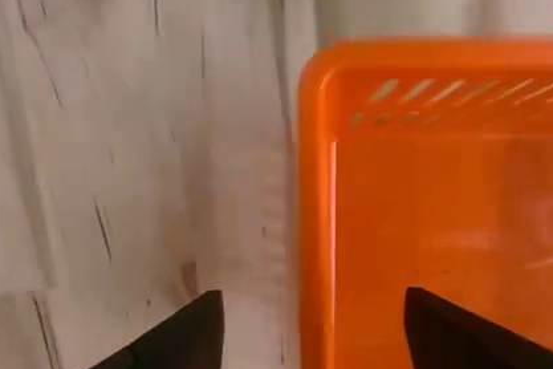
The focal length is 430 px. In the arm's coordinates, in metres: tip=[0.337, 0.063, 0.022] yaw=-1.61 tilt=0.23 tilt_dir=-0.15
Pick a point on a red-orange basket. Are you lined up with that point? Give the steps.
Red-orange basket: at (499, 151)
Going straight down, the gripper lands at: (318, 307)
Error right in the image: about 0.060 m
Error up in the image: about 0.041 m
Image right, in the arm's axes = (cos(yaw), sin(yaw)) = (cos(-1.61), sin(-1.61)) = (-0.039, -0.999)
Image up, in the arm's axes = (-sin(yaw), cos(yaw)) = (0.999, -0.039)
Move = error right * image right + error up * image up = 0.060 * (-0.039, -0.999) + 0.041 * (0.999, -0.039) = (0.039, -0.062) m
New position = tip + move = (0.337, 0.063) + (0.039, -0.062) = (0.376, 0.001) m
Distance to move = sqrt(0.039^2 + (-0.062)^2) = 0.073 m
Lined up (within 0.02 m)? 0.073 >= 0.02, so no
